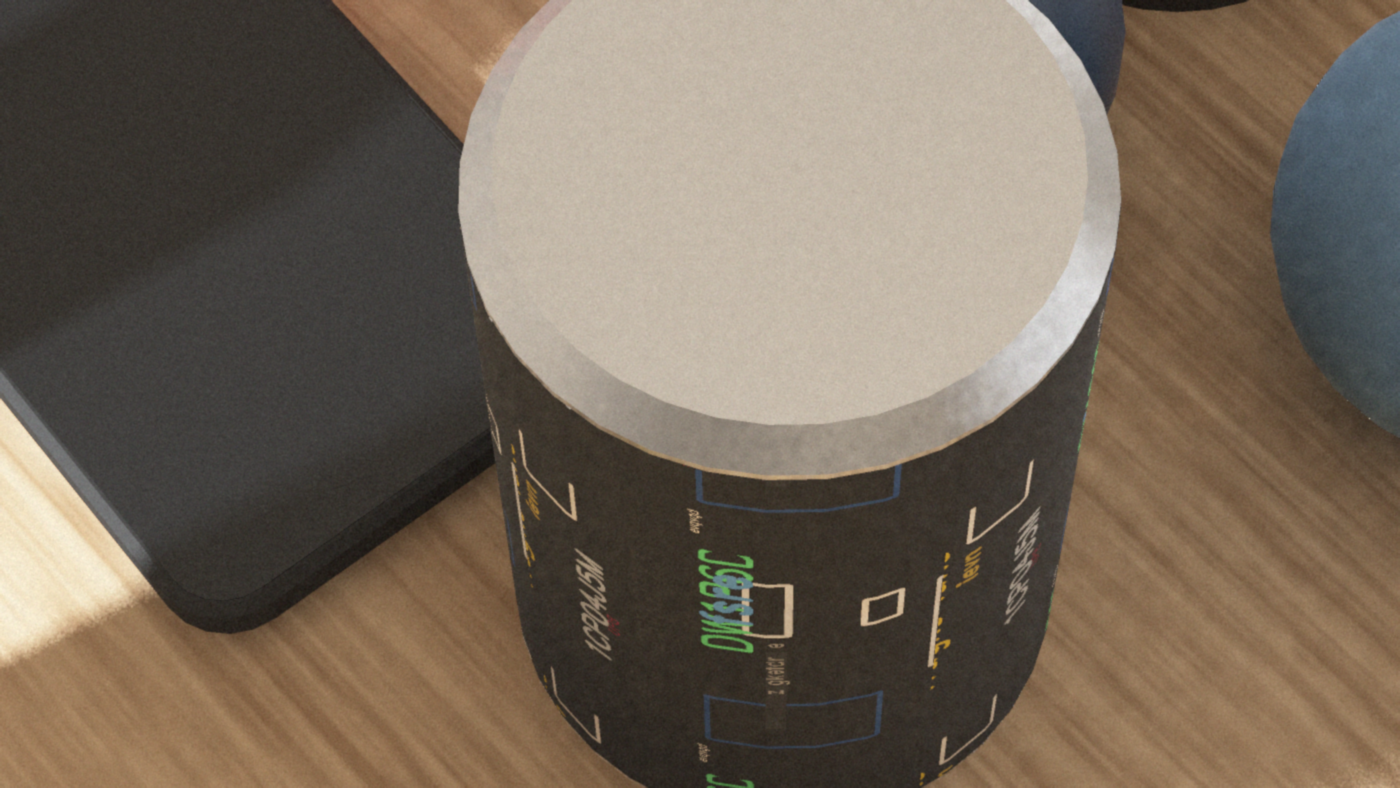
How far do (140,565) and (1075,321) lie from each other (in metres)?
0.158

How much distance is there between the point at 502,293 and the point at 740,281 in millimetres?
26

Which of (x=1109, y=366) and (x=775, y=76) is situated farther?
(x=1109, y=366)

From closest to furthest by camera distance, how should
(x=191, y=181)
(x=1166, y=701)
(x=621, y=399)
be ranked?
(x=621, y=399) → (x=1166, y=701) → (x=191, y=181)

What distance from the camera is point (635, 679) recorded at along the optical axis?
1.370ft

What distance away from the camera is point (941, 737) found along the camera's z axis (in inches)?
17.15

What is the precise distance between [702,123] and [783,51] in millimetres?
13

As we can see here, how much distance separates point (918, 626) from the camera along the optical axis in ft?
1.308

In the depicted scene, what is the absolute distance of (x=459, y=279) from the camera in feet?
1.584

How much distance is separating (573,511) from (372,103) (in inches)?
5.10

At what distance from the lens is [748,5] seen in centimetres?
38.1

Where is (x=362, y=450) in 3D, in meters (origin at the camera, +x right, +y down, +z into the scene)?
(-0.047, 0.008, 0.470)

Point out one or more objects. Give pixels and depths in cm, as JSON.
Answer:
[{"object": "can", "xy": [787, 370], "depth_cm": 35.9}]

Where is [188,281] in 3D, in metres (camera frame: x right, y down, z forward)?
(-0.074, -0.016, 0.483)

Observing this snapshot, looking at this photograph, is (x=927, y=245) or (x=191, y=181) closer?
(x=927, y=245)

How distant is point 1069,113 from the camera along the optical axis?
37.4 centimetres

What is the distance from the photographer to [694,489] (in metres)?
0.363

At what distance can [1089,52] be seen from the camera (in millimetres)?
459
